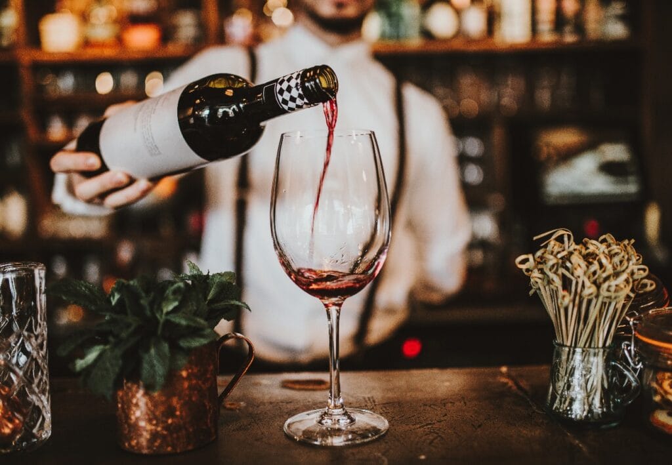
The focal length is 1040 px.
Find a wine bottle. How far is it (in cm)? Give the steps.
Position in the image: (199, 121)
Opposite edges: (77, 149), (336, 80)
Size in the image = sqrt((336 - 77)^2 + (149 - 80)^2) = 268 px
Real size ≈ 26.0 cm
Depth = focal length * real size / size in the image = 1040 * 26.0 / 268 = 100.9 cm
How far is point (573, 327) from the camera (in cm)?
81.8
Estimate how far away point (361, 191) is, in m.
0.828
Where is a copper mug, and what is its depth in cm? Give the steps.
Position in the image: (178, 405)
Opposite edges: (121, 446), (253, 346)
Size in the image = sqrt((253 - 121)^2 + (446 - 346)^2) = 166 px
Real size ≈ 12.5 cm
Depth = focal length * real size / size in the image = 1040 * 12.5 / 166 = 78.3 cm
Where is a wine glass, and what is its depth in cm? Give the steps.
Position in the image: (330, 250)
Opposite edges: (325, 132), (338, 444)
Size in the image = sqrt((338 - 325)^2 + (444 - 132)^2) = 312 px
Real size ≈ 24.9 cm
Depth = focal length * real size / size in the image = 1040 * 24.9 / 312 = 83.0 cm
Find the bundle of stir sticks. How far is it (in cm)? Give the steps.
Position in the image: (585, 284)
Opposite edges: (534, 239), (624, 313)
Size in the image = sqrt((624 - 534)^2 + (313 - 239)^2) = 117 px
Real size ≈ 9.2 cm
Depth = focal length * real size / size in the image = 1040 * 9.2 / 117 = 81.8 cm
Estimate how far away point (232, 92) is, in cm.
101.8
